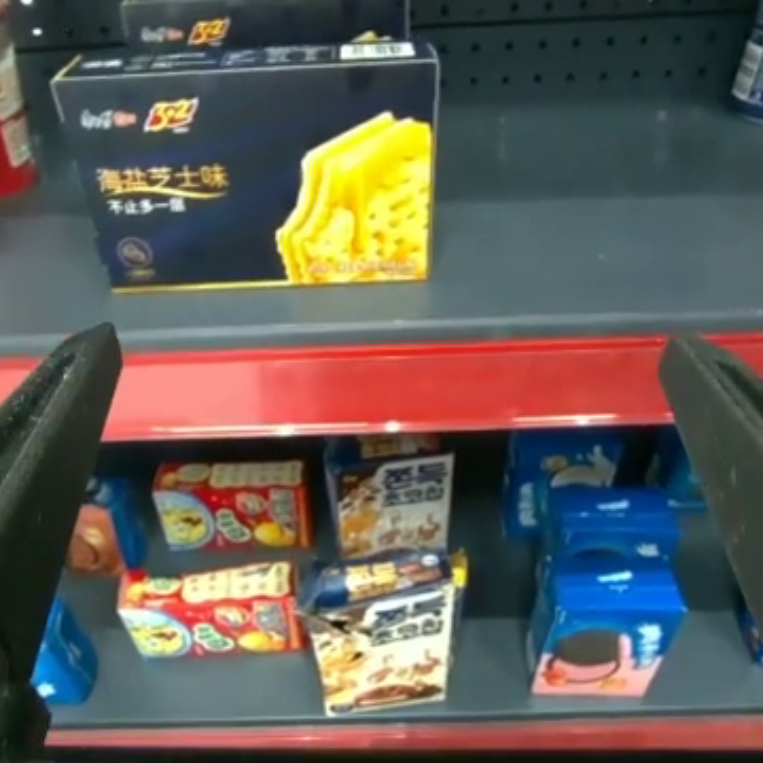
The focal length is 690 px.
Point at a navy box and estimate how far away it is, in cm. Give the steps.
Location: (265, 164)
Edge pixels: (79, 177), (433, 158)
Apparent size = sqrt((433 - 79)^2 + (177 - 158)^2) = 355 px
Physical size: about 16.7 cm
Depth = focal length * physical size / apparent size = 690 * 16.7 / 355 = 32.5 cm
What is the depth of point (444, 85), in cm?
52.1
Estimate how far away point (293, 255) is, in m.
0.346
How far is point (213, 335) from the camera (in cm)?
33.1
